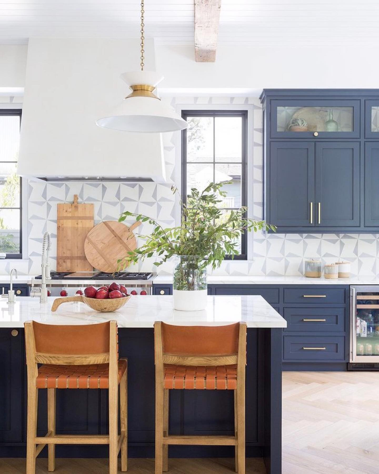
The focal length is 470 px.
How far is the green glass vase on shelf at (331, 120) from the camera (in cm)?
461.7
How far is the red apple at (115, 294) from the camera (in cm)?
258.6
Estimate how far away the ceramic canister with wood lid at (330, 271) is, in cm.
466.8
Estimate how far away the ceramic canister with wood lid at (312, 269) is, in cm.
476.2
